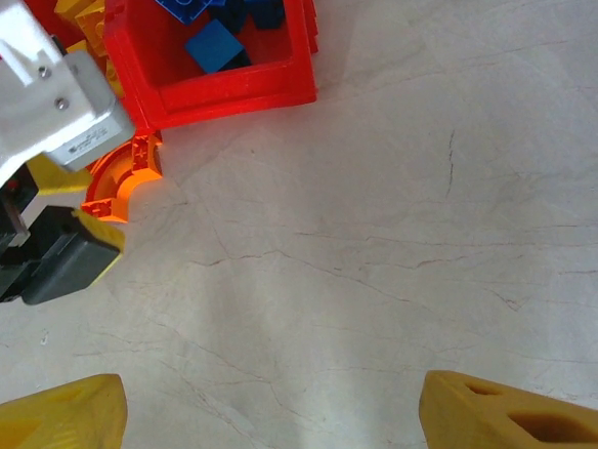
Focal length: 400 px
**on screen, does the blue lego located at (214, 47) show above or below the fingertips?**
above

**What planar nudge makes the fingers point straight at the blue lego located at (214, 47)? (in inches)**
1.5 in left / 2.8 in up

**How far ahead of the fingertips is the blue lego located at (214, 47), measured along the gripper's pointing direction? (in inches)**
~9.7 in

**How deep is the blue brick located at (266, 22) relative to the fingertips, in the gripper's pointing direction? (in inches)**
~10.8 in

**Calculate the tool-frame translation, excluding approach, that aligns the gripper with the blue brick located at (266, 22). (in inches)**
0.1 in left / 3.5 in up

